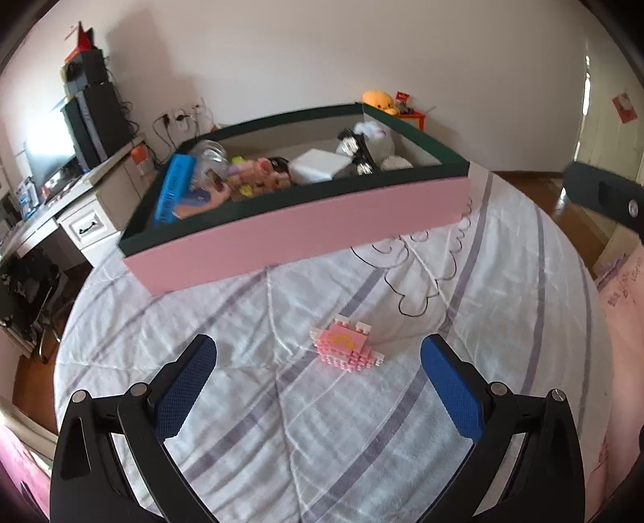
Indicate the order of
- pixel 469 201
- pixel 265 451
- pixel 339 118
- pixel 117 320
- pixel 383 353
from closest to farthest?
pixel 265 451
pixel 383 353
pixel 117 320
pixel 469 201
pixel 339 118

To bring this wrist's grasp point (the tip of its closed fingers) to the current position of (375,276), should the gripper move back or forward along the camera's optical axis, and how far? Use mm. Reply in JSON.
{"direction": "forward", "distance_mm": 32}

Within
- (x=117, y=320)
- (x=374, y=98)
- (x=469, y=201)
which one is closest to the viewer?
(x=117, y=320)

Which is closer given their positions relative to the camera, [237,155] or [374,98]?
[237,155]

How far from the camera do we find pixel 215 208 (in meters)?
0.142

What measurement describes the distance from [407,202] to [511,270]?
9.8cm

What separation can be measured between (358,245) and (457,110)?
1579 mm

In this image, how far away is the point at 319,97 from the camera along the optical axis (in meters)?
1.024

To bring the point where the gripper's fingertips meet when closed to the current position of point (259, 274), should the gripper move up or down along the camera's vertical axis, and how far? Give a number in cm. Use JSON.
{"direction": "up", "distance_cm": 2.8}

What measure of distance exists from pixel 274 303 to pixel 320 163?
122mm

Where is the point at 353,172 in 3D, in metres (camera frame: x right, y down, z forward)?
(0.032, -0.079, 0.199)

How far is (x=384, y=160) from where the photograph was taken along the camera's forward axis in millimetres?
236

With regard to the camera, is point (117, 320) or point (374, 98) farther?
point (374, 98)

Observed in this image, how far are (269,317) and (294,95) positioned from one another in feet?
3.946

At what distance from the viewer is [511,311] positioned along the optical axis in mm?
124

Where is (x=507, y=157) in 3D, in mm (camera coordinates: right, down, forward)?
(1528, -862, 1404)

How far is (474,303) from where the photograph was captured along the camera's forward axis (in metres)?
0.135

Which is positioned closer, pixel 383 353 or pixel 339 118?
pixel 383 353

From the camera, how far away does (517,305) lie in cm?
12.6

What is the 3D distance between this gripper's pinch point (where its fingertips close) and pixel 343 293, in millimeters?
36

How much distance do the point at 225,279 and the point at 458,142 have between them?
67.50 inches

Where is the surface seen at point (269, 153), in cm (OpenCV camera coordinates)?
(-6.7, -16.0, 32.5)

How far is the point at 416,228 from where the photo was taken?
0.606ft

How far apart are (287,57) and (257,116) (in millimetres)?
340

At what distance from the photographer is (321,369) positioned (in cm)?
12.4

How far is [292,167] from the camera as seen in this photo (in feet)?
0.674

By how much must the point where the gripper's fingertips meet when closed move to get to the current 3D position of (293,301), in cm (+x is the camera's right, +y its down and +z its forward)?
(-1.4, -1.1, 2.6)
